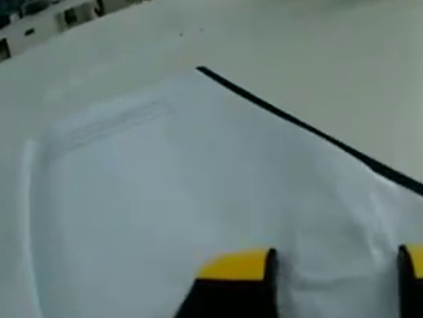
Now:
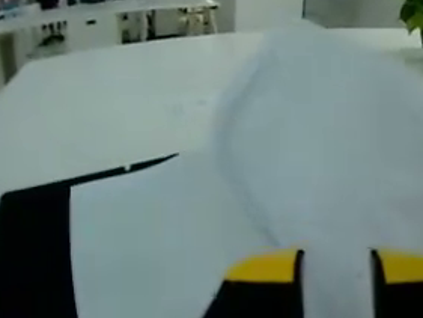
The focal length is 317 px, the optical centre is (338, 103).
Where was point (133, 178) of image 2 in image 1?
out of view
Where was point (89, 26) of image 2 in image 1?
[29, 36]
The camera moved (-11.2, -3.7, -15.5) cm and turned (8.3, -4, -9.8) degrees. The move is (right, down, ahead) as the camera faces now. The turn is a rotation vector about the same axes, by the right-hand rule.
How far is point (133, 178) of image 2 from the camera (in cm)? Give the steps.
Match in image 1: out of view, so can't triangulate
Depth by eye ≈ 28.6 cm
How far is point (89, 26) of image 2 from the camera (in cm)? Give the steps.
Match in image 1: (29, 36)
Lens distortion: too large to triangulate
Depth by eye ≈ 163.5 cm
